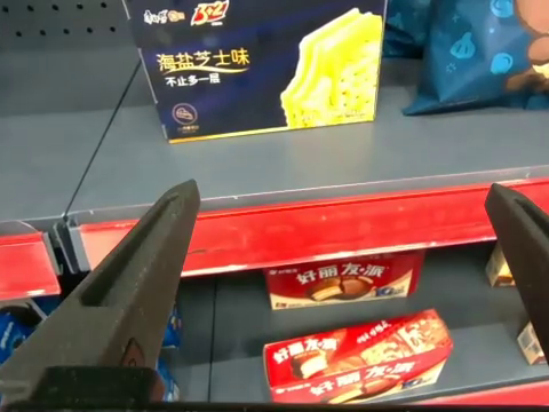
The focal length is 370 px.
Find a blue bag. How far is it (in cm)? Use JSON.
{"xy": [522, 53], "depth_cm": 26.4}
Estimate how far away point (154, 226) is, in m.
0.102
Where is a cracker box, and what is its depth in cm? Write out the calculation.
Position in the image: (349, 365)
Opposite edges: (269, 382), (452, 344)
Span in pixels = sqrt((452 - 269)^2 + (382 - 344)^2) = 187 px
Actual span ≈ 23.9 cm
Distance = focal length * actual span / span in pixels = 370 * 23.9 / 187 = 47.3 cm
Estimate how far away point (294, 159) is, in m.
0.270
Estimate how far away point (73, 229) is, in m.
0.223
